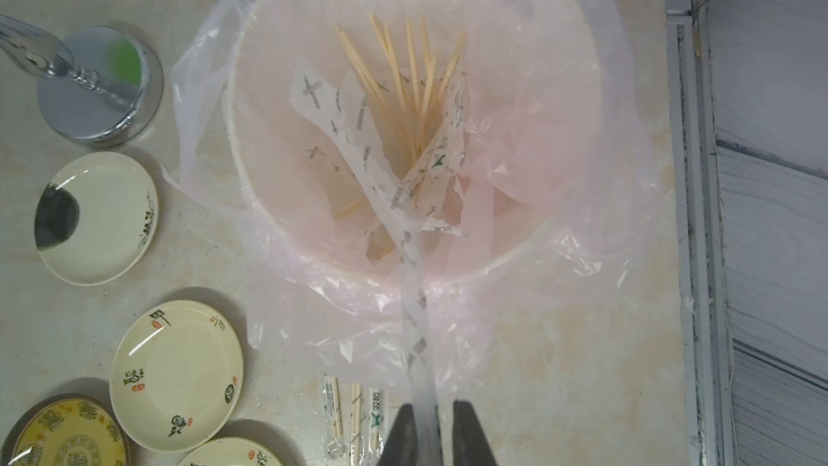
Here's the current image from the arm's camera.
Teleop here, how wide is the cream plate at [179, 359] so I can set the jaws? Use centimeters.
15.0 cm.
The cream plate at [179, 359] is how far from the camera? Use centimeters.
41.0 cm.
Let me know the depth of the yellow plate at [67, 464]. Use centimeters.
39.6 cm.
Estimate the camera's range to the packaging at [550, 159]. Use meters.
0.188 m.
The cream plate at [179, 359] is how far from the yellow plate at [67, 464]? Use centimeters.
15.8 cm.
